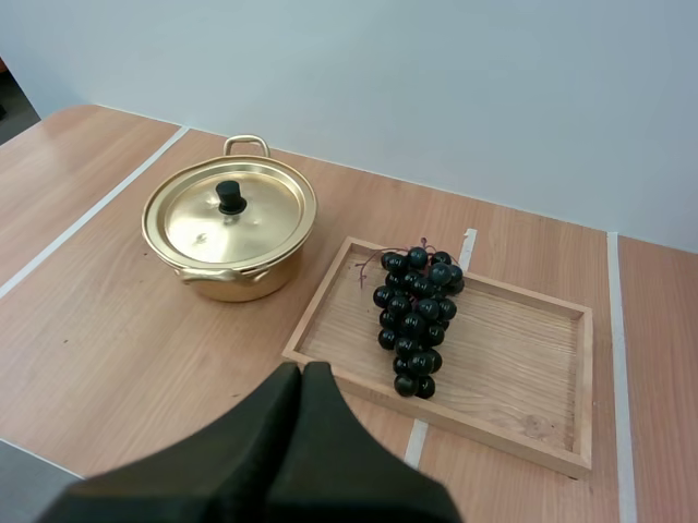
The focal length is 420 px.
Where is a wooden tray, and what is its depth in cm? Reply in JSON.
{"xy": [513, 365], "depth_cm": 39.1}
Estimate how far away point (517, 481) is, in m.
0.33
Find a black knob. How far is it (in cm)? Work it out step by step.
Location: (229, 198)
Endpoints: (228, 180), (234, 215)
Apparent size = √((234 - 228)² + (215 - 180)²) = 36 px
Real size ≈ 3.4 cm
Depth = focal length · real size / apparent size = 420 · 3.4 / 36 = 39.7 cm
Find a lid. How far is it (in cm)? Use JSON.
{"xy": [201, 223], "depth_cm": 40.9}
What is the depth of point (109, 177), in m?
0.57
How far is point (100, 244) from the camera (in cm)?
49.0
